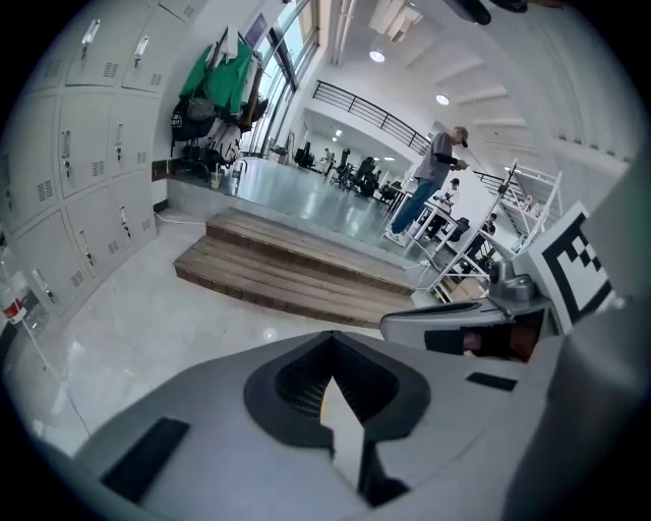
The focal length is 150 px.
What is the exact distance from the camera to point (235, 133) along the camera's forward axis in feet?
4.540

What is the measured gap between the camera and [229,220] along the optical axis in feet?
3.306

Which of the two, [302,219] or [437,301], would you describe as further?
[437,301]

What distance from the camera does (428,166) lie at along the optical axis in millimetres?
1458

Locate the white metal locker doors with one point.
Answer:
(71, 153)

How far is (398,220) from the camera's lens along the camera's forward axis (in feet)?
5.896

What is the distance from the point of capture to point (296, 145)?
538.5cm

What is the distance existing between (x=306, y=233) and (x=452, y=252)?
518.6 centimetres

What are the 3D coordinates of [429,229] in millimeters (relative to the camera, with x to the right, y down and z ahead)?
(3644, -1044, 4861)

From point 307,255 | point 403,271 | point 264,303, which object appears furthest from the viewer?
point 403,271

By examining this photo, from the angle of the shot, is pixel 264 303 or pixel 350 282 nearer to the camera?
pixel 264 303

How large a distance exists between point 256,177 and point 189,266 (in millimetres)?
1733

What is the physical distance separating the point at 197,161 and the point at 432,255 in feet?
11.386

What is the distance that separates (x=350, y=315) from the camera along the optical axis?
36.06 inches

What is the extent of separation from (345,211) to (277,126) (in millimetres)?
4326

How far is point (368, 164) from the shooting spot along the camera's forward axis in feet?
12.240

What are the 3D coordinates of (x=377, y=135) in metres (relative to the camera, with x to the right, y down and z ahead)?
(2.105, -5.179, 5.283)

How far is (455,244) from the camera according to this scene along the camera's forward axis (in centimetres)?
422.9
